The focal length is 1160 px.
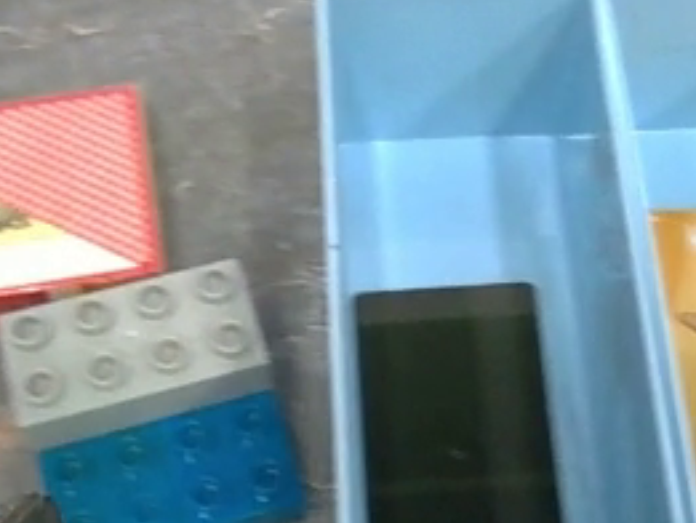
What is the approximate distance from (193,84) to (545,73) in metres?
0.115

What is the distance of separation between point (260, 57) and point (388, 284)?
3.73 inches

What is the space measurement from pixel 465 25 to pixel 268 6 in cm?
10.0

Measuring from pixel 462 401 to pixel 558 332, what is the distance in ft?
0.118

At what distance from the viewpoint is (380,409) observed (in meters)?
0.321

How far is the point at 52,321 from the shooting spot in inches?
11.69

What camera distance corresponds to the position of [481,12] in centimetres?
31.4

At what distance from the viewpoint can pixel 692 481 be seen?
24.1 cm

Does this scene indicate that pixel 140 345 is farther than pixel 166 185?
No

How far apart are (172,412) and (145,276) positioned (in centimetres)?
4.3

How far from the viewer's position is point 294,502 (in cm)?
29.5

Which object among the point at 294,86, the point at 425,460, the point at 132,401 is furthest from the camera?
the point at 294,86

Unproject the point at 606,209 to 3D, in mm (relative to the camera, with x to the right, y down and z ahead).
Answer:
(68, -13, 301)

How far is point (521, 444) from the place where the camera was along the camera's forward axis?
31.5cm

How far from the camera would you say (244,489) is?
29.6cm

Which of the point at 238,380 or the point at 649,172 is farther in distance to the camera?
the point at 649,172

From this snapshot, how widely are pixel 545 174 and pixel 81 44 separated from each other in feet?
0.513

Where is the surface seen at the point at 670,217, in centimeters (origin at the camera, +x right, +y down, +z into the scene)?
(9.8, -1.3, 34.9)

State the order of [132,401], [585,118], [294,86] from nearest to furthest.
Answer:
[132,401] → [585,118] → [294,86]

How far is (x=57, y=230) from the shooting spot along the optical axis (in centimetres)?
33.1

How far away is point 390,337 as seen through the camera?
332mm

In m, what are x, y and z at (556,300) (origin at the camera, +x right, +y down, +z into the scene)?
(0.061, 0.012, 0.337)

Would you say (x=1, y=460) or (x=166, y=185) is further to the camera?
(x=166, y=185)
